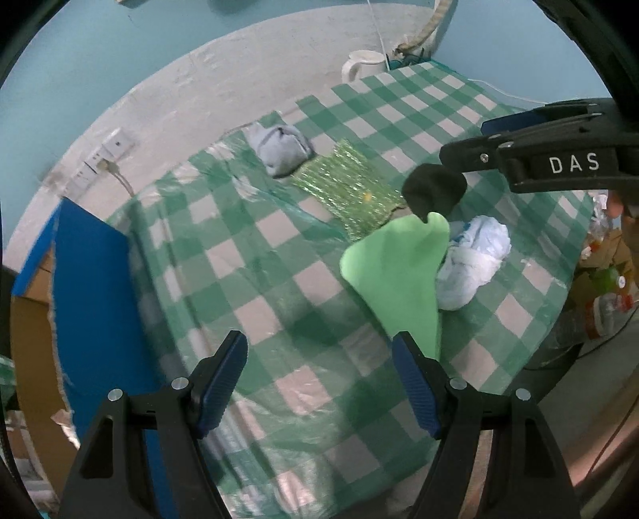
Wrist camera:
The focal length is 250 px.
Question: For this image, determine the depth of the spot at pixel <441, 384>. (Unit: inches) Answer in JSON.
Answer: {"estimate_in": 2.8}

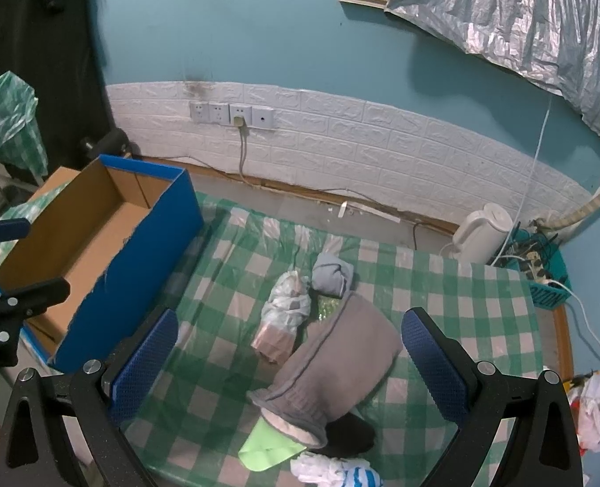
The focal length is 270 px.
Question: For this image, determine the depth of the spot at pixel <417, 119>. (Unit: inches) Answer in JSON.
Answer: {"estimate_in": 27.5}

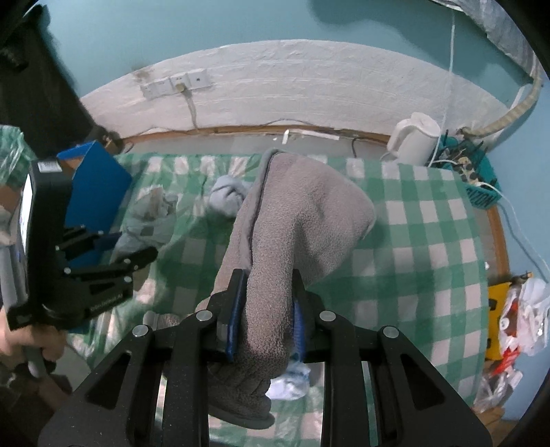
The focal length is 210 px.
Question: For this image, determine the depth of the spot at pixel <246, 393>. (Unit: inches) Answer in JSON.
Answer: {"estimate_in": 3.0}

